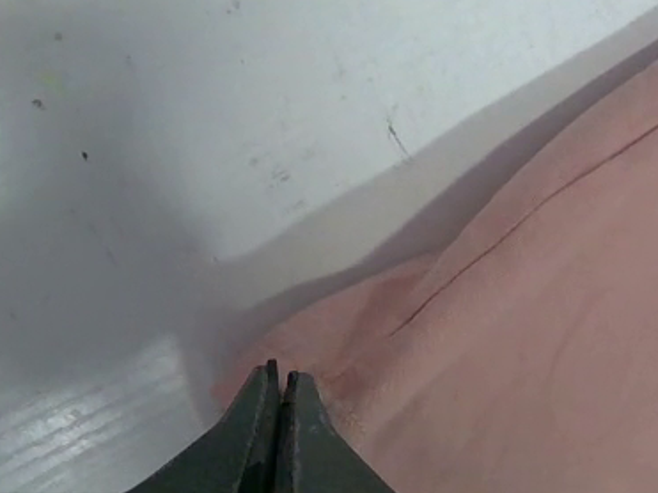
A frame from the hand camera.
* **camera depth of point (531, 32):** 22 cm
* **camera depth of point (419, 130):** 21 cm
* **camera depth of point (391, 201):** 21 cm
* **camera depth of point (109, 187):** 18 cm
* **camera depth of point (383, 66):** 20 cm
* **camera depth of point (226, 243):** 19 cm
